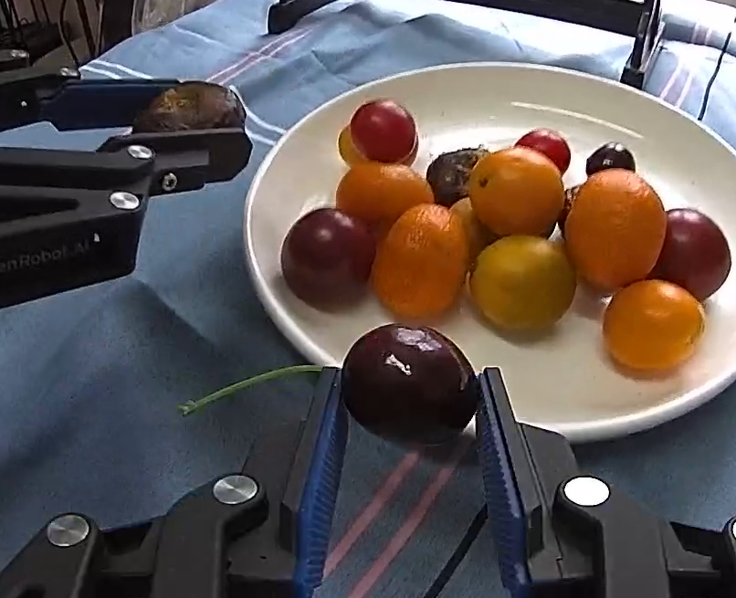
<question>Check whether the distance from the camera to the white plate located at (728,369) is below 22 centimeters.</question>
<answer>yes</answer>
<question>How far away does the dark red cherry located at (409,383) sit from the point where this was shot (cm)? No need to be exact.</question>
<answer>around 11 centimeters</answer>
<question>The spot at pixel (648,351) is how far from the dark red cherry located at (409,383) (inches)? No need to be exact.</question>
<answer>around 5 inches</answer>
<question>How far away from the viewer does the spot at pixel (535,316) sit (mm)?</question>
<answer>around 205 millimeters</answer>
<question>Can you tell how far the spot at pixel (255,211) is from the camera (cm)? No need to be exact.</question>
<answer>around 25 centimeters</answer>
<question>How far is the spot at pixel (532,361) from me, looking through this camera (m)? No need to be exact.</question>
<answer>around 0.21 meters</answer>
